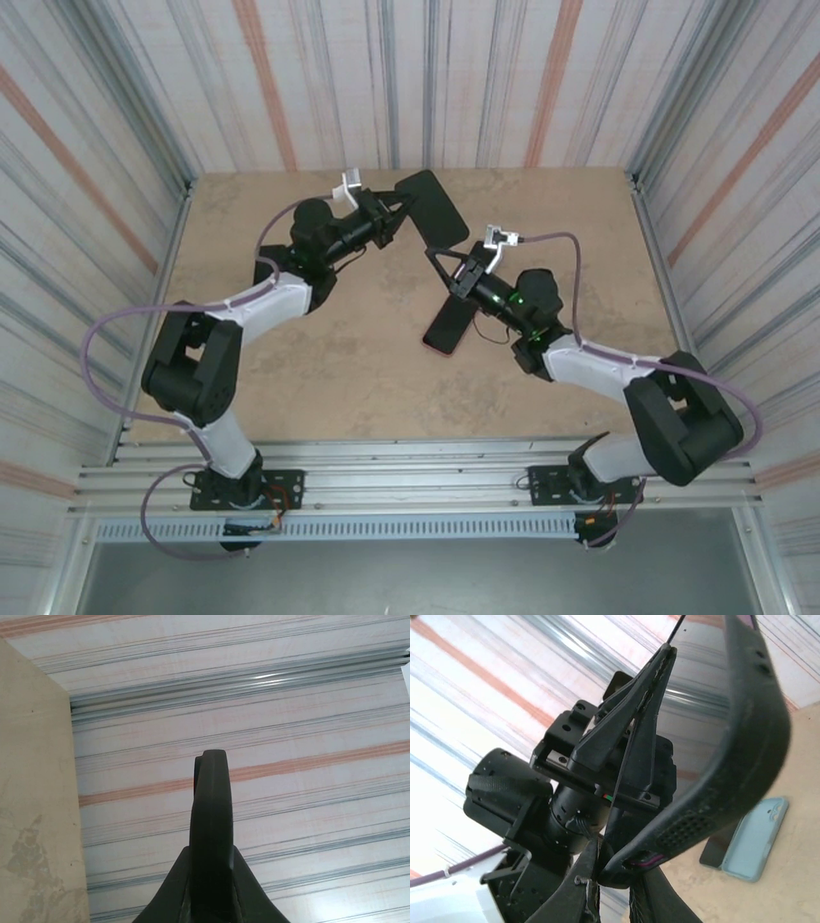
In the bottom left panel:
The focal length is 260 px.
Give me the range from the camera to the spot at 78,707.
around 71.1 centimeters

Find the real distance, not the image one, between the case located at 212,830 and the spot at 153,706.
around 70.8 centimeters

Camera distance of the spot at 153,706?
around 73.5 centimeters

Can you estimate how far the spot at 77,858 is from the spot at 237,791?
around 41.5 centimeters

